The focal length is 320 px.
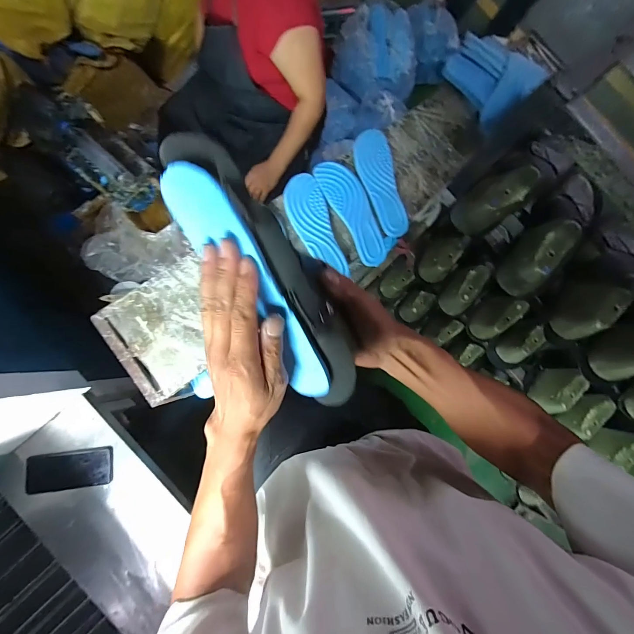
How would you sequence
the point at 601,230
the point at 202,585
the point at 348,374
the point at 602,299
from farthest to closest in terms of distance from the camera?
1. the point at 601,230
2. the point at 602,299
3. the point at 202,585
4. the point at 348,374

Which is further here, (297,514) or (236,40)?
(236,40)

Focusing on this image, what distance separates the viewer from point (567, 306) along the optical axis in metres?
0.511

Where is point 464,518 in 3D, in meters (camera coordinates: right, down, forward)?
(0.134, 0.183, 0.289)

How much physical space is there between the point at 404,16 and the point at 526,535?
6.162 feet

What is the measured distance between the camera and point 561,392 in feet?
2.300

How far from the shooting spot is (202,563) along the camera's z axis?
33.7 cm

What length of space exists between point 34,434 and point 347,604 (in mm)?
775

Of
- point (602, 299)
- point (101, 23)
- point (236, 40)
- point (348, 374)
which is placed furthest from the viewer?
point (101, 23)

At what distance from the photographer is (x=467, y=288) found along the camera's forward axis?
2.322 ft

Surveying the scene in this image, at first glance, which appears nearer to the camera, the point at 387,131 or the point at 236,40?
the point at 387,131

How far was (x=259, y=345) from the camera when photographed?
28.0cm

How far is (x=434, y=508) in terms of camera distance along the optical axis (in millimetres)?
320

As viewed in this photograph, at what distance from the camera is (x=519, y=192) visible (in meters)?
0.482

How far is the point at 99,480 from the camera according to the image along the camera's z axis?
669 mm

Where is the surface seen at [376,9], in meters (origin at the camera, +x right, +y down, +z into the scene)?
(0.254, -1.320, 1.368)

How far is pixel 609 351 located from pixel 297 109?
3.132ft

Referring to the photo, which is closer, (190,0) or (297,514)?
(297,514)

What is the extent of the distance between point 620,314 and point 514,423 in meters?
0.300

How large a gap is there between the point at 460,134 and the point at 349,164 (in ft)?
0.885

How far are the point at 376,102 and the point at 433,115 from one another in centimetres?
76.7

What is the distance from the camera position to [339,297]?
12.24 inches

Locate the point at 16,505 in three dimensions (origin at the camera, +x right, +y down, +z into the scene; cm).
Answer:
(-61.1, 38.3, 64.8)
